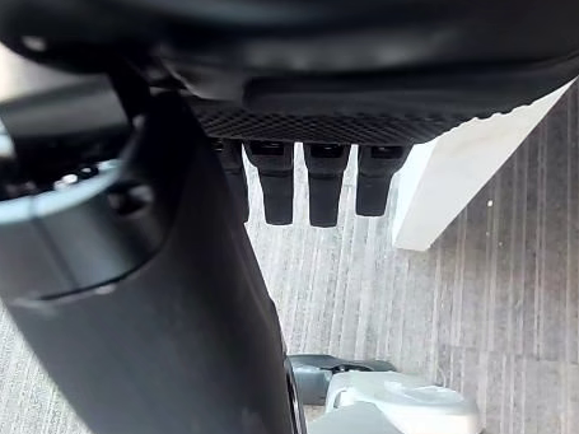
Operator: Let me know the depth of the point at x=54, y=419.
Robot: The depth is 0.633 metres.
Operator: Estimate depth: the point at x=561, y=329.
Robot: That's 0.580 metres.
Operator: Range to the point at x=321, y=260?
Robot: Around 0.667 metres.
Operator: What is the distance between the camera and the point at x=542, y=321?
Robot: Somewhere near 0.587 metres.
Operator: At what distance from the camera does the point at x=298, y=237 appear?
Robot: I'd estimate 0.683 metres.
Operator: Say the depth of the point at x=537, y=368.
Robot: Estimated at 0.577 metres.
